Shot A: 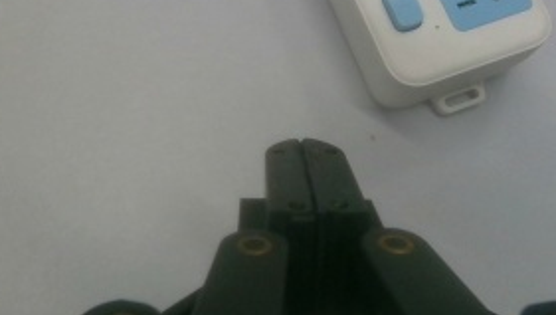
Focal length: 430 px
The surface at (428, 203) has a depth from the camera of 18.3 centimetres.
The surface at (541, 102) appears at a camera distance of 19.4 centimetres.
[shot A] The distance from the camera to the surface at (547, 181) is 18.7 centimetres.
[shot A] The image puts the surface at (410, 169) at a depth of 18.6 centimetres.
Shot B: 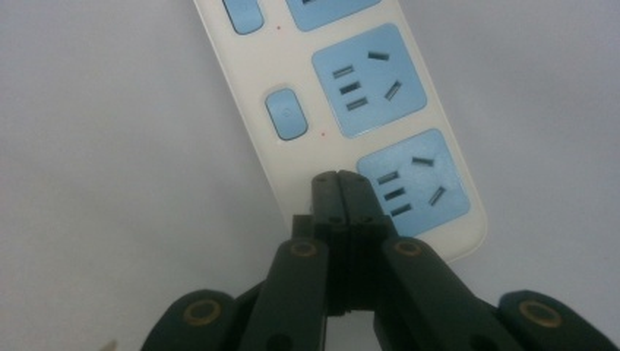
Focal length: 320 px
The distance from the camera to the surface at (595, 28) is 14.9 centimetres.
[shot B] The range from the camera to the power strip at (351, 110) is 11.5 centimetres.
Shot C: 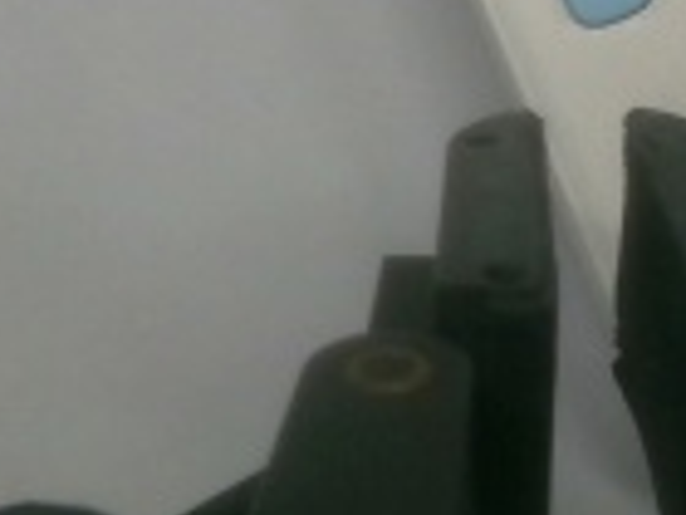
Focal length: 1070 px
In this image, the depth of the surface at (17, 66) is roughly 17.7 centimetres.
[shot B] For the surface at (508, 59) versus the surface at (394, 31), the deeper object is the surface at (508, 59).
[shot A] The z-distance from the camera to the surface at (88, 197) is 18.0 centimetres.
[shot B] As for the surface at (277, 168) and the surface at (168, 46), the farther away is the surface at (168, 46).
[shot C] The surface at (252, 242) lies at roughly 16.8 centimetres from the camera.
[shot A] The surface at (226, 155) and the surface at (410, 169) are 7.9 centimetres apart.
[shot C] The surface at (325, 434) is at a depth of 6.6 centimetres.
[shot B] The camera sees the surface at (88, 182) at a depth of 14.2 centimetres.
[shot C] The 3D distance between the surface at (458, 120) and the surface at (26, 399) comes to 7.8 centimetres.
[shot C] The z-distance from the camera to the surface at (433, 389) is 6.9 centimetres.
